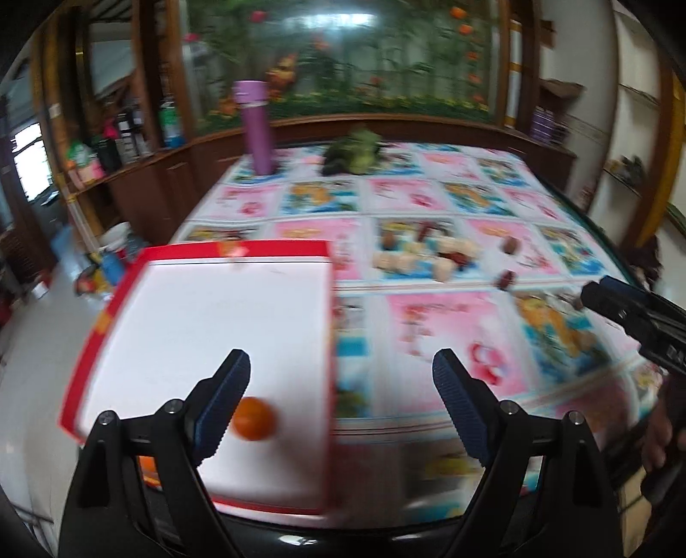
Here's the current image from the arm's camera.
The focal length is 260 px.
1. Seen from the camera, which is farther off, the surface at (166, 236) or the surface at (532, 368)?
The surface at (166, 236)
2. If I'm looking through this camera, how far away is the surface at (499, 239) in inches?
13.2 in
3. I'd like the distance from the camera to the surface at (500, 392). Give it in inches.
7.2 in
